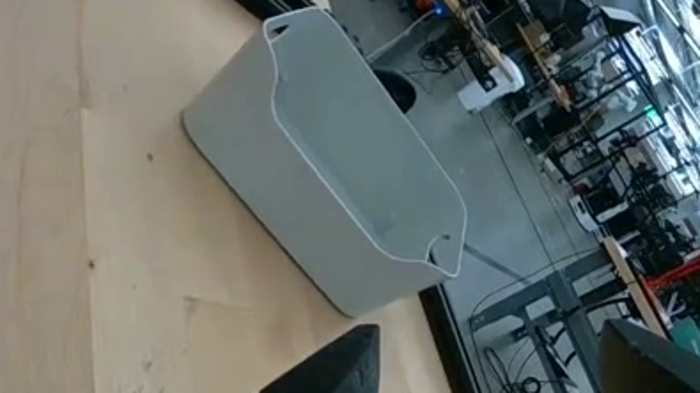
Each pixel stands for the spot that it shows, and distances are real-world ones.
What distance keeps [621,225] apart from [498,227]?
110.1 cm

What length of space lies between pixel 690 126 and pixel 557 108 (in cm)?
102.3

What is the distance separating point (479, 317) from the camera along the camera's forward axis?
112.79 inches

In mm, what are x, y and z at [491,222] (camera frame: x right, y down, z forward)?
(936, 168, 3668)

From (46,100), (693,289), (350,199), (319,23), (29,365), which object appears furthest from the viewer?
(693,289)

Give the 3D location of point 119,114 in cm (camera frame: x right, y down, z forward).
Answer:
(-12.3, -4.4, 33.5)

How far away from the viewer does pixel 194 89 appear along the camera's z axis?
406mm

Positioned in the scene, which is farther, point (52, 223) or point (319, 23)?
point (319, 23)

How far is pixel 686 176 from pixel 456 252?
4.392m

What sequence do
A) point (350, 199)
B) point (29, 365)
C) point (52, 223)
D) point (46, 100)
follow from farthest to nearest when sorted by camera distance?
point (350, 199) → point (46, 100) → point (52, 223) → point (29, 365)

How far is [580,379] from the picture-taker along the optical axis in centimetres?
260.0

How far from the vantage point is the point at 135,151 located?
1.076ft

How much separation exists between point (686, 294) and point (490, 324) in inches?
39.08

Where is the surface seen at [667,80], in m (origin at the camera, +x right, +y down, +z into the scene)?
(2.487, -0.923, 4.245)

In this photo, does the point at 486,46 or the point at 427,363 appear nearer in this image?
the point at 427,363

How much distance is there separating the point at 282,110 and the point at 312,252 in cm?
14.7

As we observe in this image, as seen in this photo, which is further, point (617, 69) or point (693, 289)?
point (617, 69)

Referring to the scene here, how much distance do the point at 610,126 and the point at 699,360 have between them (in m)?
4.675

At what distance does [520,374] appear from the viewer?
9.371ft

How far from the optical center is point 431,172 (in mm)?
471

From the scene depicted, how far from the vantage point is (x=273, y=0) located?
557 mm

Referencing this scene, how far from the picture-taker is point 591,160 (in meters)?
4.295

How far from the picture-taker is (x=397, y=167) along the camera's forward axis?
1.564 feet
